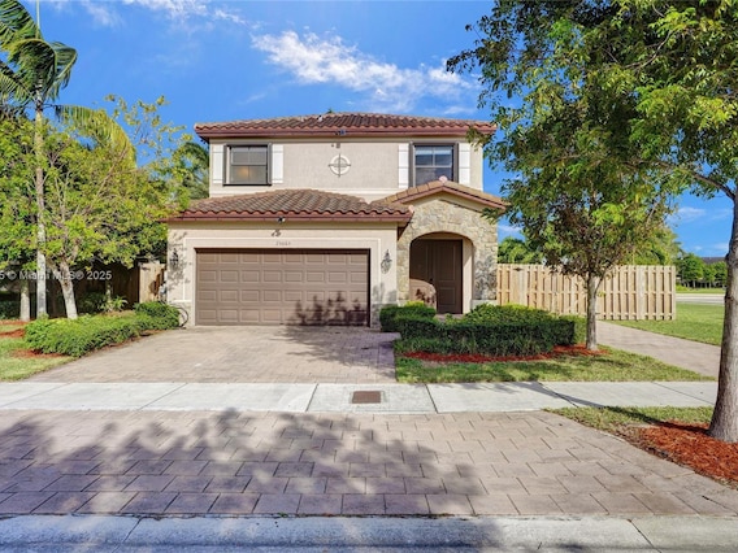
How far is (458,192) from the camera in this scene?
45.3 ft

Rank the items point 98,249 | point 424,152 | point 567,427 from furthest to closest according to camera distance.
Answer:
point 424,152, point 98,249, point 567,427

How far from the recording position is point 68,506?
125 inches

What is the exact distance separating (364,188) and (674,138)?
11.9 meters

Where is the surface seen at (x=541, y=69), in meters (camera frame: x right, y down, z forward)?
(1.79, -2.16, 4.30)

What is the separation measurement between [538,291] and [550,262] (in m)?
7.03

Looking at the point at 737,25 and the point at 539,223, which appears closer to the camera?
the point at 737,25

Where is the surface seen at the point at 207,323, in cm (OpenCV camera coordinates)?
(-514, 150, 1291)

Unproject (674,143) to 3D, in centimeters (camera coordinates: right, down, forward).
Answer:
(288, -125, 391)

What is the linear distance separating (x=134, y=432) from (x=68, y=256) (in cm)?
831

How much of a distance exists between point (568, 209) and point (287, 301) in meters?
8.30

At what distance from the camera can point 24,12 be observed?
1076 centimetres

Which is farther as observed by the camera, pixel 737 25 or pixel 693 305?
pixel 693 305

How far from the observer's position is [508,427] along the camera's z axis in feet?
15.5

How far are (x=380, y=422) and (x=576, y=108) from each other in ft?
13.6

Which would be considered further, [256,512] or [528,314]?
[528,314]

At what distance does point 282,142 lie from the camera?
50.2ft

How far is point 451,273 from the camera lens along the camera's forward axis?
51.4ft

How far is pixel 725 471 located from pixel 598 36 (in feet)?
13.5

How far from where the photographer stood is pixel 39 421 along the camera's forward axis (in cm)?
494

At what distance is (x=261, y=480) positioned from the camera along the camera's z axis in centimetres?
354

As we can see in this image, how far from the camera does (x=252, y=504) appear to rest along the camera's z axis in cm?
319

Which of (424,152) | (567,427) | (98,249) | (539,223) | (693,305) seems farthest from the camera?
(693,305)
